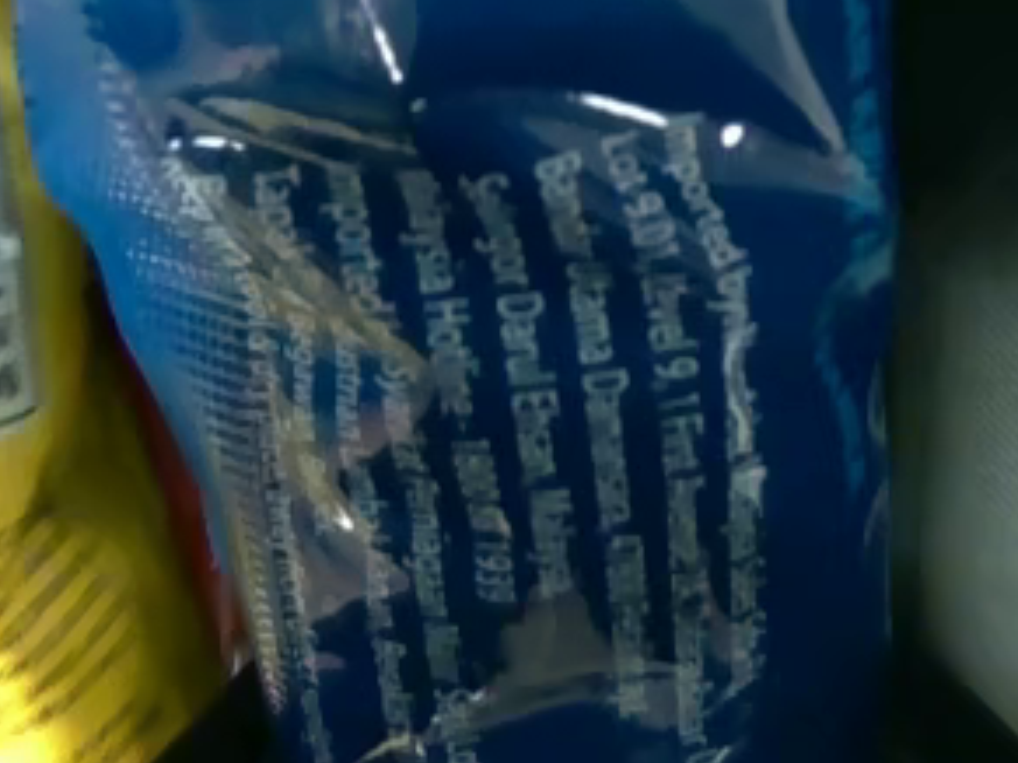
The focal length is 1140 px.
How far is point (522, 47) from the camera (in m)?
0.065
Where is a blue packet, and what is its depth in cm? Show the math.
Location: (554, 309)
Endpoints: (120, 308), (886, 308)
Size in the image = 886 - 120 = 766 px
Physical size ≈ 4.8 cm
Distance from the camera = focal length * physical size / size in the image = 1140 * 4.8 / 766 = 7.1 cm
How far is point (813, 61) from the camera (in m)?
0.067
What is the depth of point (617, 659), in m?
0.073
